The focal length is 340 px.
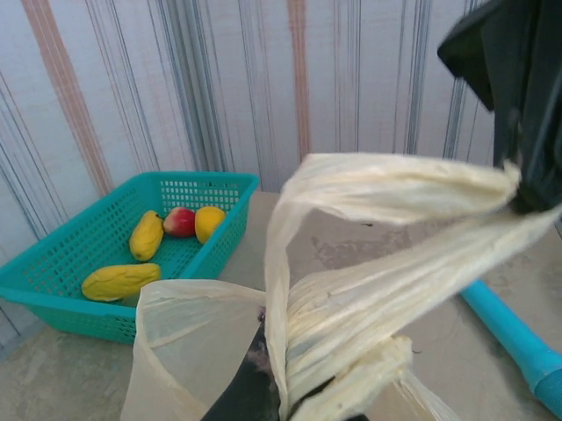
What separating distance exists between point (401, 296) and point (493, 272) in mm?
497

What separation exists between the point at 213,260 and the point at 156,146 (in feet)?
1.16

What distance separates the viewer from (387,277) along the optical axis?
0.318 ft

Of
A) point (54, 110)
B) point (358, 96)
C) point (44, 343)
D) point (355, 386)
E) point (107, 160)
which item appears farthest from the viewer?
point (358, 96)

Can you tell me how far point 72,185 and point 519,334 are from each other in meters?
0.65

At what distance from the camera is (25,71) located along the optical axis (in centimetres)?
47.7

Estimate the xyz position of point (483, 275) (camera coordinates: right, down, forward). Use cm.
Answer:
(30.0, 9.8, 49.4)

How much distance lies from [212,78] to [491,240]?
0.77 metres

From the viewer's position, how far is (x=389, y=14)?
59.6 centimetres

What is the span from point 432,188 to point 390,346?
0.04 meters

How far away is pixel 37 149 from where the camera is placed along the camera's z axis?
19.77 inches

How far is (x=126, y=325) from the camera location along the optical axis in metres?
0.39

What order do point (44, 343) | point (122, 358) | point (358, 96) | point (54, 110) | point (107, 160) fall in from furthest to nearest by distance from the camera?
point (358, 96) > point (107, 160) > point (54, 110) > point (44, 343) > point (122, 358)

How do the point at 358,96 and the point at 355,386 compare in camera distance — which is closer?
the point at 355,386

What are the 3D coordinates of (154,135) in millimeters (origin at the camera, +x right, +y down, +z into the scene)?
(-259, -153, 718)

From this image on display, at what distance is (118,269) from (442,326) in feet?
1.49

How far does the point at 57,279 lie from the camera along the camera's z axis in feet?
1.63

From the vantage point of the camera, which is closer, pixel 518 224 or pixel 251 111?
pixel 518 224

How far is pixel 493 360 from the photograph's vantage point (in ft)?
1.24

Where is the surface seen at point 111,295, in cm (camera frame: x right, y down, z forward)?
(-24.4, 12.8, 49.9)

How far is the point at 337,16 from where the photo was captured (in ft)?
2.06

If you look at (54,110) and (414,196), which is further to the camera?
(54,110)

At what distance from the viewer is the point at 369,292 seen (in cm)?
9.5
